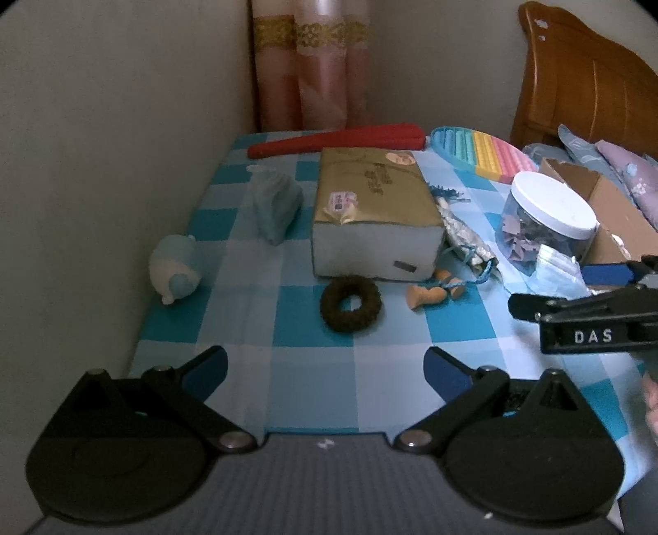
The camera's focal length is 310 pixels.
How far is the spot at x=63, y=241 from where the picture was taken?
Answer: about 12.2 centimeters
how far away is the spot at x=63, y=241 from the spot at x=528, y=182
Answer: about 36.3 centimeters
Please report the distance between the lens and the spot at x=293, y=33.
Answer: about 44.8 centimeters
Need depth of the spot at x=528, y=182 from the camera.
Answer: about 23.7 centimeters
Which of these is closer to the viewer: the spot at x=96, y=266 or the spot at x=164, y=298?
Answer: the spot at x=96, y=266
How far from the spot at x=127, y=76 is the spot at x=164, y=298?
Answer: about 17.2 centimeters
distance the spot at x=117, y=85 and the spot at x=96, y=266
Answer: about 12.7 centimeters
